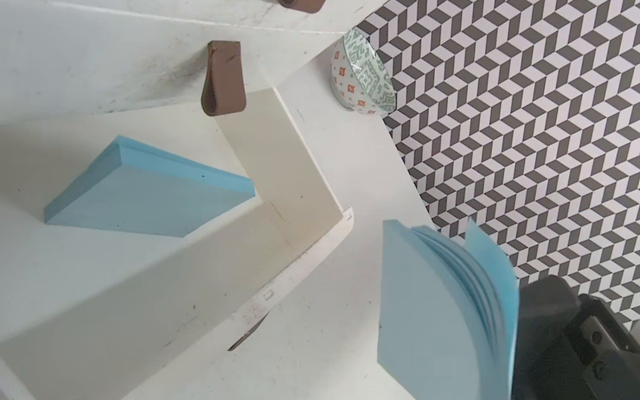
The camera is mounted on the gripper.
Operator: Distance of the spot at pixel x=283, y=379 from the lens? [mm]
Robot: About 344 millimetres.
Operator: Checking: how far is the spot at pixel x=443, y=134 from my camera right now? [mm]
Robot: About 718 millimetres.
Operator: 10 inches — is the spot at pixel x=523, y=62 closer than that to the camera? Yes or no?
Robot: No.
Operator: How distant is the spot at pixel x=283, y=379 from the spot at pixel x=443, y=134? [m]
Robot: About 0.521 metres.
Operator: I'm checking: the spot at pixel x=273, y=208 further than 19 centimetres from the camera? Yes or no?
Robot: Yes.
